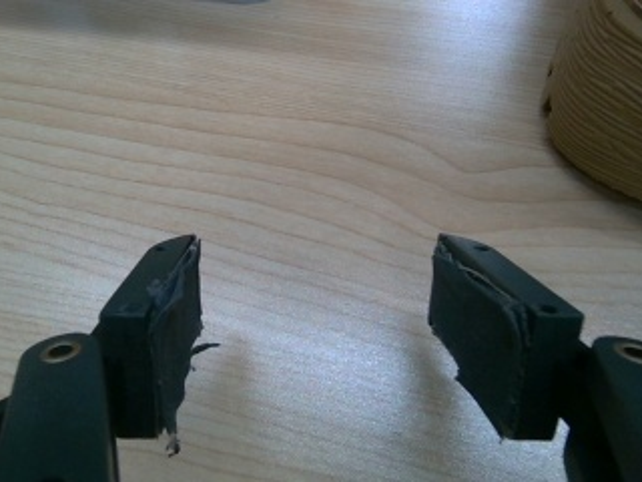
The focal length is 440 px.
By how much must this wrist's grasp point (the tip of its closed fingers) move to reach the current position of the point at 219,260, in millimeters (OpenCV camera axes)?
(-29, 0, 22)

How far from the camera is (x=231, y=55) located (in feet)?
0.61

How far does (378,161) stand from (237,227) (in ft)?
0.18

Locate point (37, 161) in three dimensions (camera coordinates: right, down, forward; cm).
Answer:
(-11.0, -3.1, 15.8)

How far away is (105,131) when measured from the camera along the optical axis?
0.17 m

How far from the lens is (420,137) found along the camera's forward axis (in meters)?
0.16

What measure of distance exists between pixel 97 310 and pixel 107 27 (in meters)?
0.15

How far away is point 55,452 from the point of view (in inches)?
1.76

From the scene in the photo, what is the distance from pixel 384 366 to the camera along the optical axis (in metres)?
0.12

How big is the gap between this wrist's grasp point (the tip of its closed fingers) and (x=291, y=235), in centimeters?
2.8

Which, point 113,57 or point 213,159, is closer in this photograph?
point 213,159

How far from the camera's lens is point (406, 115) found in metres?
0.16

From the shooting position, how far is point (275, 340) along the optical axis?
0.12 m

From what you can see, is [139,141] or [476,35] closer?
[139,141]

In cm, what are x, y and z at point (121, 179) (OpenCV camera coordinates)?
(-7.3, -2.2, 15.2)

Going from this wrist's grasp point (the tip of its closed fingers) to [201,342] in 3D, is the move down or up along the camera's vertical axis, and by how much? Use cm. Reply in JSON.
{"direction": "down", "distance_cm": 2.2}

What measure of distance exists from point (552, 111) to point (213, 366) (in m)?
0.13

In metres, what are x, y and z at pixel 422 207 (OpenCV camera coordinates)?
(0.032, -0.011, 0.143)

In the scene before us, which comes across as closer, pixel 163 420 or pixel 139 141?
pixel 163 420

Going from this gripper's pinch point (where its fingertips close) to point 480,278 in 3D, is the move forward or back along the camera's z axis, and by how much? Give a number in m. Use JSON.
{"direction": "back", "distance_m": 0.032}

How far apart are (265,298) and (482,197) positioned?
0.08 m

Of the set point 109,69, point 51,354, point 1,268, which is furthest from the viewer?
point 109,69

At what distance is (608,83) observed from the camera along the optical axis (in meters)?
0.13

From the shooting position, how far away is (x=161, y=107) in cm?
17.1

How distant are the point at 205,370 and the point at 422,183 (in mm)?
90

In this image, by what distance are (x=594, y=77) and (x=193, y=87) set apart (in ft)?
0.46

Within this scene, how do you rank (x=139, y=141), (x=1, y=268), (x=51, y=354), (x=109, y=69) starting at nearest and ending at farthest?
(x=51, y=354) < (x=1, y=268) < (x=139, y=141) < (x=109, y=69)
